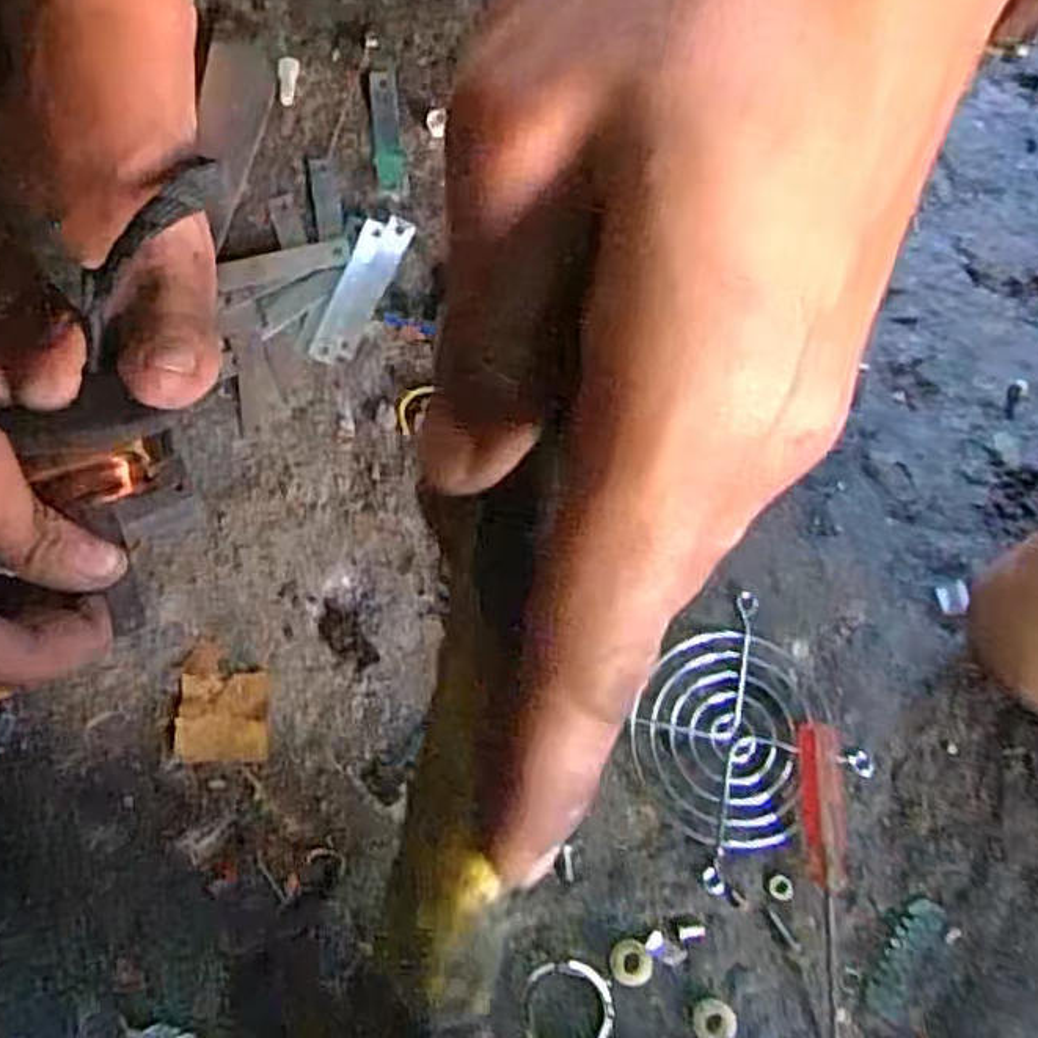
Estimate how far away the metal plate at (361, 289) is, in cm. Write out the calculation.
Opposite edges: (395, 216), (325, 364)
Real size ≈ 6.7 cm
Size in pixels = √((395 − 325)² + (364 − 216)²) = 164 px
Focal length ≈ 980 px
Distance from the camera = focal length × real size ÷ size in pixels = 980 × 6.7 ÷ 164 = 40.0 cm
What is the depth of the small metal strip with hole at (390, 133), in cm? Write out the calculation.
Opposite edges: (380, 67), (393, 200)
Real size ≈ 5.7 cm
Size in pixels = √((393 − 380)² + (200 − 67)²) = 134 px
Distance from the camera = focal length × real size ÷ size in pixels = 980 × 5.7 ÷ 134 = 41.7 cm
